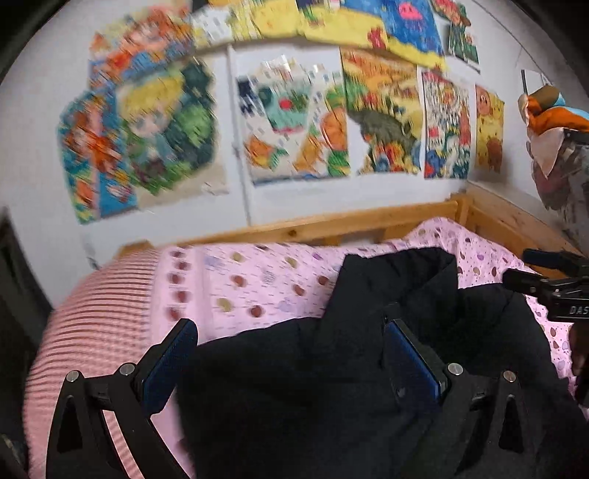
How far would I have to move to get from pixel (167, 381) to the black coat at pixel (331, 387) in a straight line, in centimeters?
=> The distance is about 16.1 cm.
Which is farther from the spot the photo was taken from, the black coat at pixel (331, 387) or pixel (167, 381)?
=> That would be the black coat at pixel (331, 387).
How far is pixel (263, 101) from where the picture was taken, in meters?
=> I'd say 0.437 m.
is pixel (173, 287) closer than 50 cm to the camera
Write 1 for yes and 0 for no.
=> 1
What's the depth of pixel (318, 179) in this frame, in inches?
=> Approximately 22.0 in.
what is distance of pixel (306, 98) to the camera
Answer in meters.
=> Approximately 0.448 m.
